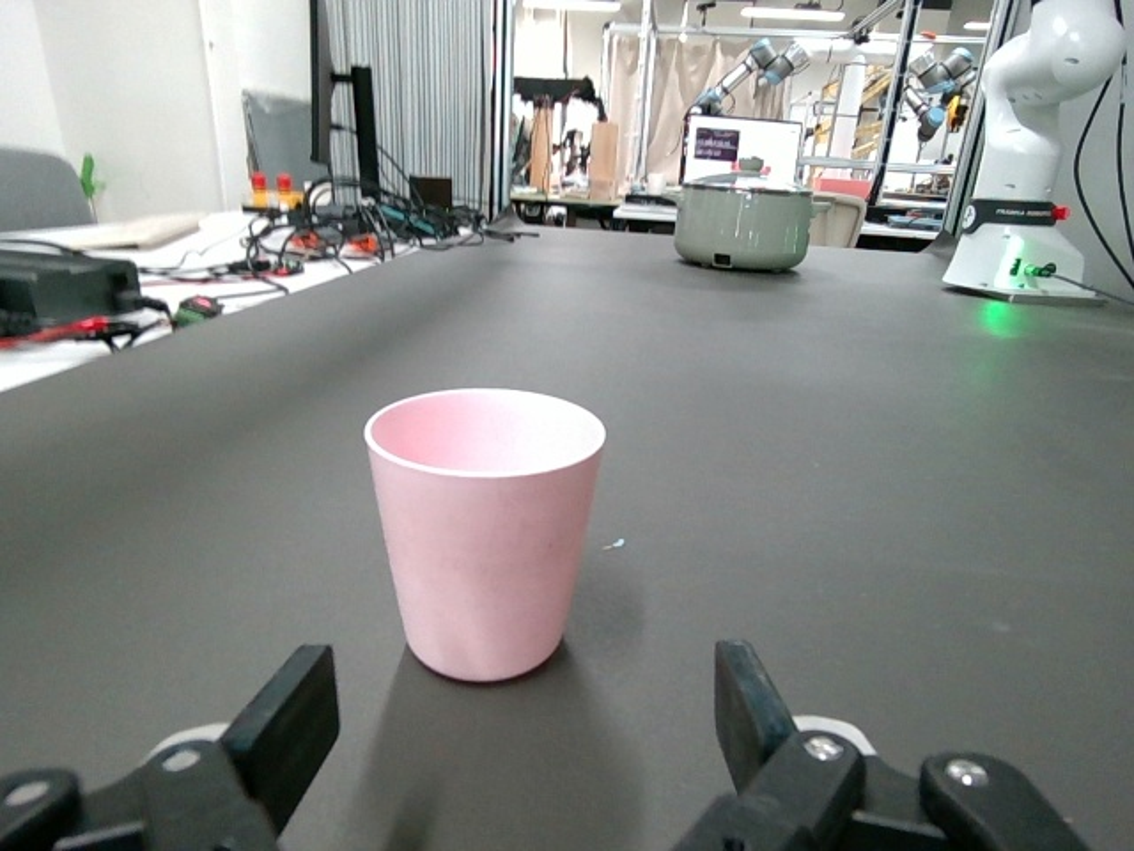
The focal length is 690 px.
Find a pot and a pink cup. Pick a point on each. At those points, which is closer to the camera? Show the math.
Pot: pixel (741, 220), depth ≈ 117.5 cm
Pink cup: pixel (502, 550), depth ≈ 20.1 cm
Compare the depths: 20.1 < 117.5
Answer: pink cup
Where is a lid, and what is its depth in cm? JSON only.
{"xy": [734, 181], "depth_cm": 121.2}
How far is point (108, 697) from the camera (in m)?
0.213
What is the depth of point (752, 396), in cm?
54.0
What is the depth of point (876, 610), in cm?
27.9
